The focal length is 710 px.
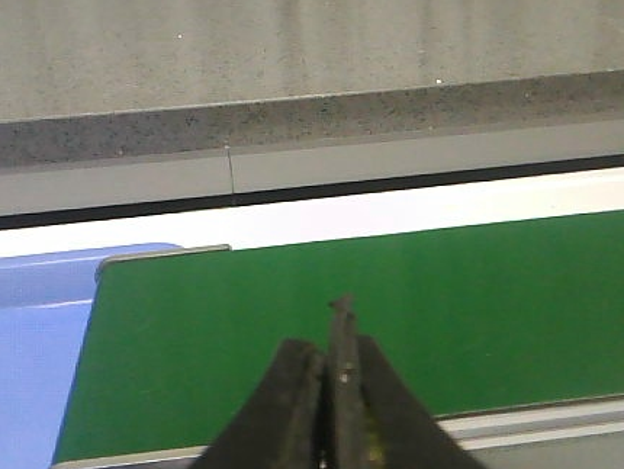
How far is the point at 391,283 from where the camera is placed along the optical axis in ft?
1.29

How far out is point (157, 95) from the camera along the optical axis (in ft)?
1.90

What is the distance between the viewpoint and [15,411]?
1.366ft

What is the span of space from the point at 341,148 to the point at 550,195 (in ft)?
0.60

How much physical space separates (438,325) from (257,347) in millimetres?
92

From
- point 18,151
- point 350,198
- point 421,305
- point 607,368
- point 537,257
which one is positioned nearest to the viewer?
point 607,368

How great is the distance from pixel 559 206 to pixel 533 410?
0.31 m

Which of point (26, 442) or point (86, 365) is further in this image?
point (26, 442)

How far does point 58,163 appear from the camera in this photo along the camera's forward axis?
0.57 metres

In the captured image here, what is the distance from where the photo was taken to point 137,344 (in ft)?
1.19

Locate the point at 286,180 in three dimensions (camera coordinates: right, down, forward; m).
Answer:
(-0.022, -0.046, 0.614)

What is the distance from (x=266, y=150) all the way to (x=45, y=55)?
0.826 ft

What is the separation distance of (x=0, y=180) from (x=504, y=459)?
17.14 inches

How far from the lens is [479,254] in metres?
0.41

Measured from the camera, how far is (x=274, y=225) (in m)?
0.58

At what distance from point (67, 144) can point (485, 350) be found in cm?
37.4

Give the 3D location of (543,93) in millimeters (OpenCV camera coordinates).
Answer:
(193, -117, 589)

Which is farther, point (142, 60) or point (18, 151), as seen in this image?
point (142, 60)

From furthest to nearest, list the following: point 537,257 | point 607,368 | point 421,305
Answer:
point 537,257 > point 421,305 > point 607,368

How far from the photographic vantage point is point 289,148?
1.951ft

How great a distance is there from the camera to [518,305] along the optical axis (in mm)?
372

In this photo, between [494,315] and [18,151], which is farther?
[18,151]

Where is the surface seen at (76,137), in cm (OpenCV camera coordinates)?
(-18.4, -7.6, 56.0)
